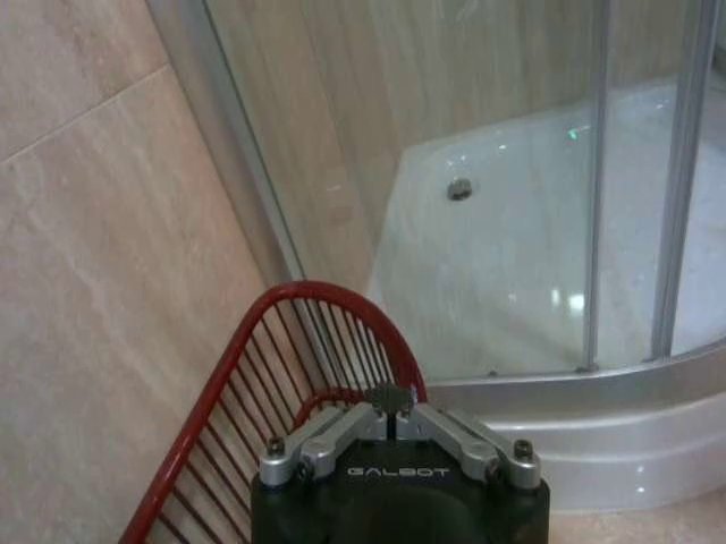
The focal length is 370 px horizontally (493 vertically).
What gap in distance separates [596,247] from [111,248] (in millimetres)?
449

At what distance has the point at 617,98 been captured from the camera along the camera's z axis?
0.33m

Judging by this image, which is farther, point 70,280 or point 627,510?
point 627,510

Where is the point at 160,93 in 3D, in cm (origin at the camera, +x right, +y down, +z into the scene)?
(-19.2, -12.6, 33.9)

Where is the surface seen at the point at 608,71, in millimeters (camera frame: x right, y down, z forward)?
(204, -131, 316)

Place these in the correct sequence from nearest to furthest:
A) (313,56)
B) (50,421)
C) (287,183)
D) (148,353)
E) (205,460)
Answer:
(50,421) → (148,353) → (205,460) → (313,56) → (287,183)

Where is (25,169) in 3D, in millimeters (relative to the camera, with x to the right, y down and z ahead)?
(-224, -52, 241)

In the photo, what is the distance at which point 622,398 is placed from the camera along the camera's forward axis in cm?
46.8

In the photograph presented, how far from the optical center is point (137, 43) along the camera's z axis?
0.32 m

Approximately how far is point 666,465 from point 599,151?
0.34 m

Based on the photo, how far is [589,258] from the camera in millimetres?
392

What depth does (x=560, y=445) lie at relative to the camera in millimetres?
496

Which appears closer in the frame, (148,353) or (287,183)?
(148,353)

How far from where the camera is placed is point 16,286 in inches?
9.12

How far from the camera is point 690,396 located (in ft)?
1.52

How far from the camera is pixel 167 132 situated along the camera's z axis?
13.55 inches

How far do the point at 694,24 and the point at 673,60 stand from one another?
0.02 m

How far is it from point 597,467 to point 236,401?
46.3 cm

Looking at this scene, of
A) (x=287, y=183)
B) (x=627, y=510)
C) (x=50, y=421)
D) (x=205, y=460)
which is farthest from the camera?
(x=627, y=510)

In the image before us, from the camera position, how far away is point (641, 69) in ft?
1.04

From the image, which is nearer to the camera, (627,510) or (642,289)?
(642,289)

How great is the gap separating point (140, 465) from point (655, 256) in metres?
0.52

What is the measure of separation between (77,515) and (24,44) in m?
0.24
